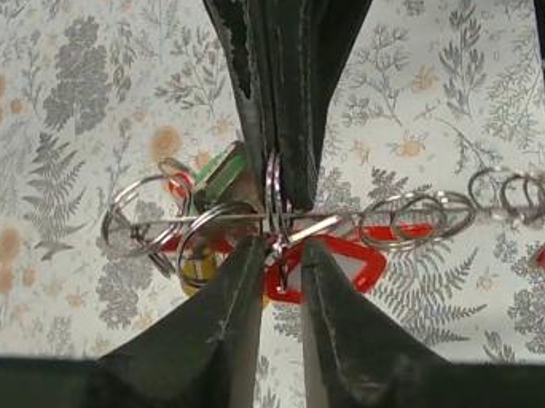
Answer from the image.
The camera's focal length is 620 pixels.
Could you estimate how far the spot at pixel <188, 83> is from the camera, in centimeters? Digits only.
64.3
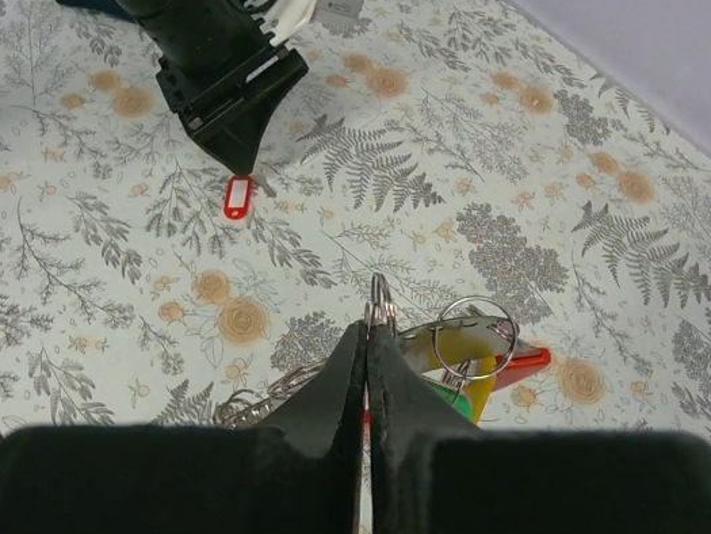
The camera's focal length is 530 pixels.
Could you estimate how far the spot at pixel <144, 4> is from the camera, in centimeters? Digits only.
31.8
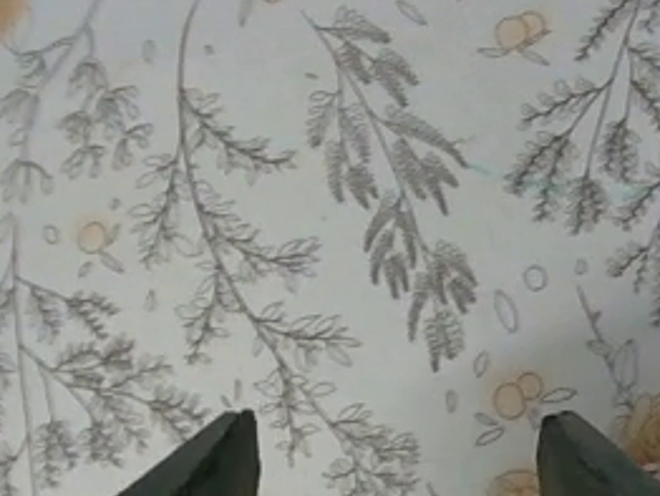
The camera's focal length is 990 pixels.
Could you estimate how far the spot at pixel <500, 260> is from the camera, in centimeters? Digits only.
25.4
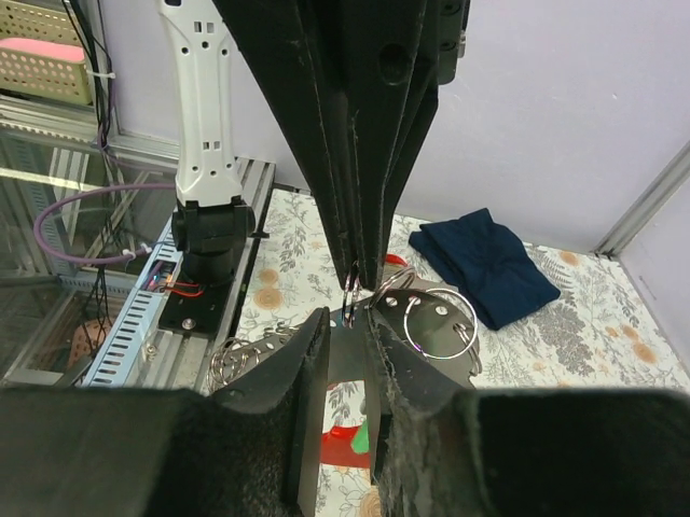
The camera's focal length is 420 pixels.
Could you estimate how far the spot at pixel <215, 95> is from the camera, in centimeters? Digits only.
39.8
